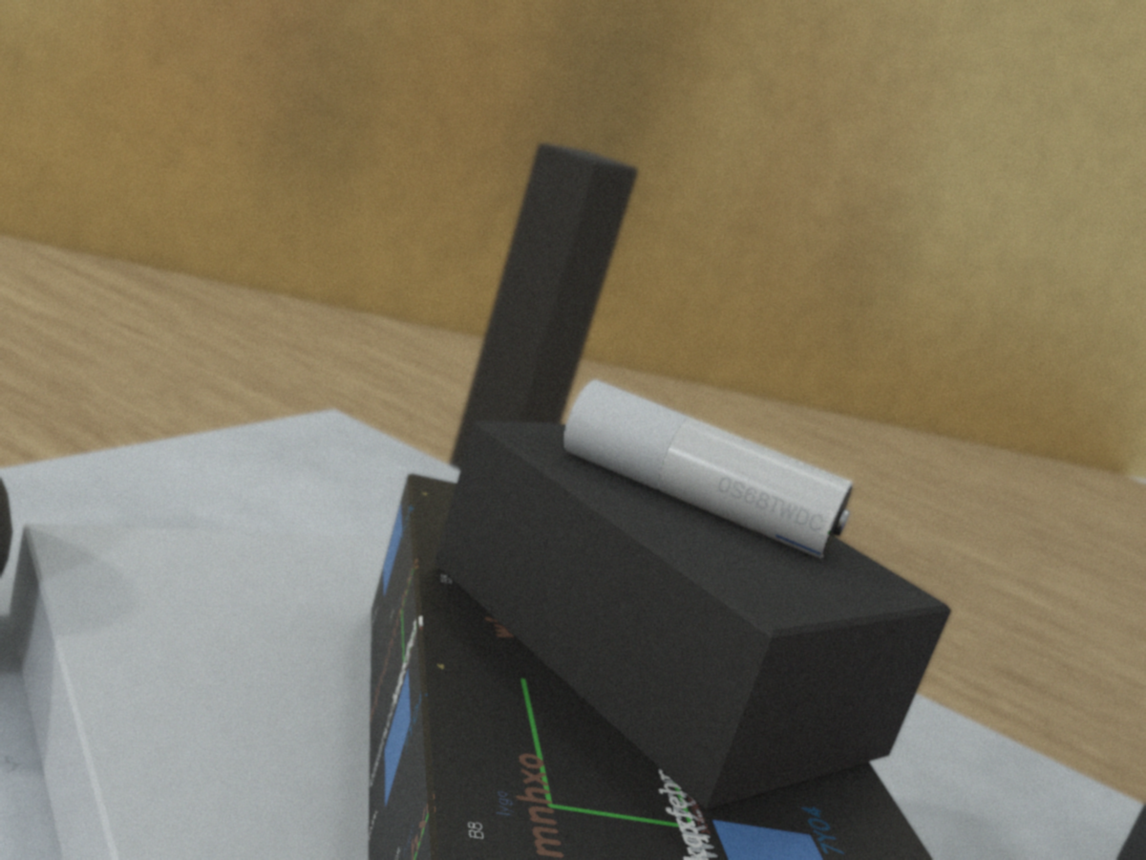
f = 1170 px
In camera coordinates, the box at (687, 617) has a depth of 0.178 m.
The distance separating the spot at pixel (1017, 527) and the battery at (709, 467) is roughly 3.159 m.
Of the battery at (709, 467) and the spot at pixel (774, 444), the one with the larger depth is the spot at pixel (774, 444).
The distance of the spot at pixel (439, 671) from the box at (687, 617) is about 0.043 m.
